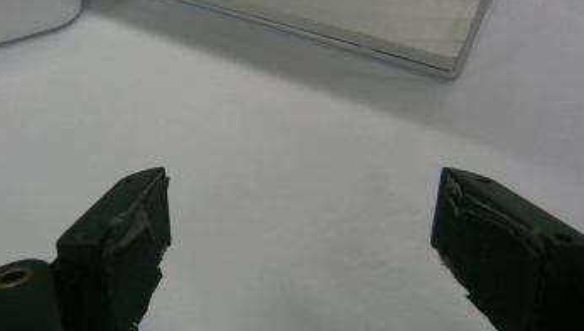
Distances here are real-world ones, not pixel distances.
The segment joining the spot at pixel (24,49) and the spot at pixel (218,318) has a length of 11 in.
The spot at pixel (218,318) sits 6 in from the camera.
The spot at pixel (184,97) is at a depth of 9 in.
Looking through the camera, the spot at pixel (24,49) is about 11 in away.
